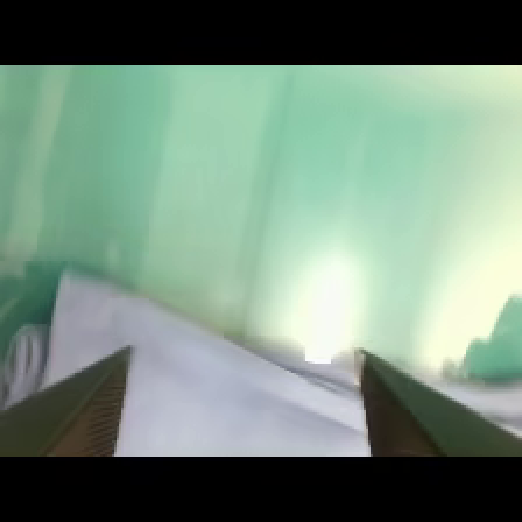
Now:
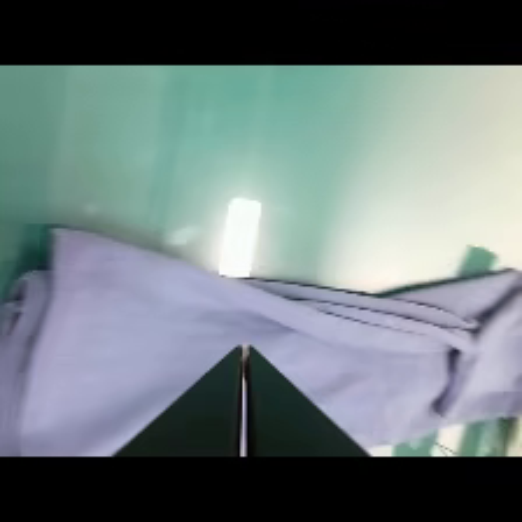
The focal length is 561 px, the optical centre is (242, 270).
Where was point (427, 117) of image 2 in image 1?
out of view
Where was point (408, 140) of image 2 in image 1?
out of view
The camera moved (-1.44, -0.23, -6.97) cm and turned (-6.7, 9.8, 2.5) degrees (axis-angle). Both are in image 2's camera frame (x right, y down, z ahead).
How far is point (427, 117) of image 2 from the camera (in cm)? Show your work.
In image 1: out of view, so can't triangulate
Depth ~ 49.2 cm
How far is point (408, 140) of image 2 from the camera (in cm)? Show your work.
In image 1: out of view, so can't triangulate
Depth ~ 48.2 cm
